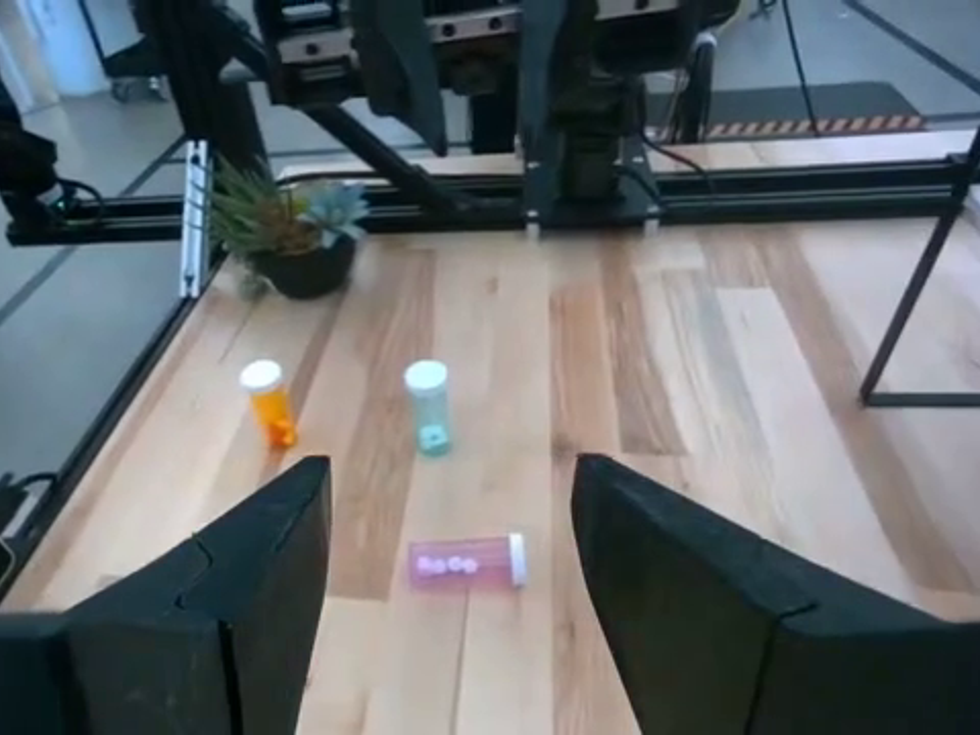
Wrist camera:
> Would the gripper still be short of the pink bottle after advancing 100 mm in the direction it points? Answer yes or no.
Yes
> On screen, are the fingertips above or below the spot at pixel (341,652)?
Above
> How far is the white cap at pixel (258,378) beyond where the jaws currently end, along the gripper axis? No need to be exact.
299 mm
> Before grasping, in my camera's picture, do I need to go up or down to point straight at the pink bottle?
Down
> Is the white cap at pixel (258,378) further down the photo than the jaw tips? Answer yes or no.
No
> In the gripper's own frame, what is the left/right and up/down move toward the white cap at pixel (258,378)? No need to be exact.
98 mm left / 98 mm down
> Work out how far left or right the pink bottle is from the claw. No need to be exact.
38 mm right
